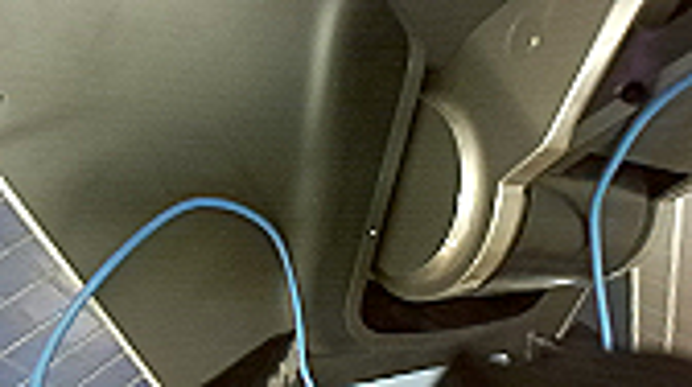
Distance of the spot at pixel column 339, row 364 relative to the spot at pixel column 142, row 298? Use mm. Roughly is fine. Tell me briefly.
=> Close to 136 mm.
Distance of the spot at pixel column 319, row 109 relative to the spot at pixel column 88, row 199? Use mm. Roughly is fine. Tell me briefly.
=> Close to 123 mm.
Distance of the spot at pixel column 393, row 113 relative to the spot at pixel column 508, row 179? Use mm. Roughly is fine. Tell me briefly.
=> Close to 67 mm.
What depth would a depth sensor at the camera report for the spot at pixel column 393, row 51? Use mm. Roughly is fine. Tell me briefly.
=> Roughly 194 mm.
